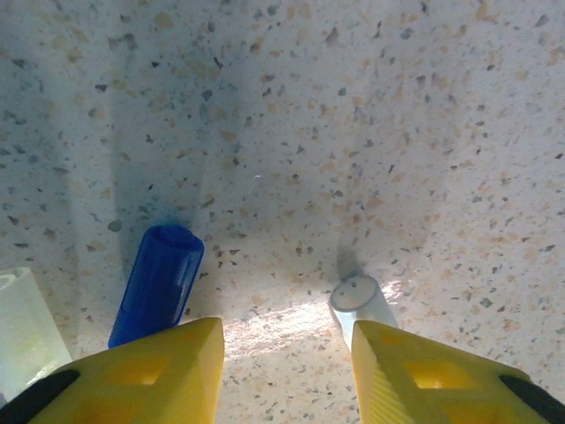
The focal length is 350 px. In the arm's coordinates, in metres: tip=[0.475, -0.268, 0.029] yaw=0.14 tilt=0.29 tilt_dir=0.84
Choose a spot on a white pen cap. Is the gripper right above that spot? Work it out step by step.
White pen cap: pixel (362, 299)
Going straight down, the gripper lands at: (278, 312)
Offset right in the image ~ 0.026 m
Offset up in the image ~ 0.003 m
Image right, in the arm's axes = (cos(yaw), sin(yaw)) = (cos(0.14), sin(0.14)) = (0.990, 0.140)
Image up, in the arm's axes = (-sin(yaw), cos(yaw)) = (-0.140, 0.990)
Move = offset right * image right + offset up * image up = 0.026 * (0.990, 0.140) + 0.003 * (-0.140, 0.990) = (0.025, 0.007) m
Goal = tip + move = (0.475, -0.268) + (0.025, 0.007) = (0.500, -0.261) m
Distance to move = sqrt(0.025**2 + 0.007**2) = 0.026 m
Lined up (within 0.02 m)? 0.026 >= 0.02, so no
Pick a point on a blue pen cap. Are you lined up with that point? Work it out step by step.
Blue pen cap: pixel (160, 283)
Going straight down, the gripper lands at: (278, 312)
Offset right in the image ~ -0.032 m
Offset up in the image ~ 0.019 m
Image right, in the arm's axes = (cos(yaw), sin(yaw)) = (cos(0.14), sin(0.14)) = (0.990, 0.140)
Image up, in the arm's axes = (-sin(yaw), cos(yaw)) = (-0.140, 0.990)
Move = offset right * image right + offset up * image up = -0.032 * (0.990, 0.140) + 0.019 * (-0.140, 0.990) = (-0.034, 0.014) m
Goal = tip + move = (0.475, -0.268) + (-0.034, 0.014) = (0.441, -0.254) m
Distance to move = sqrt((-0.034)**2 + 0.014**2) = 0.037 m
Lined up (within 0.02 m)? 0.037 >= 0.02, so no
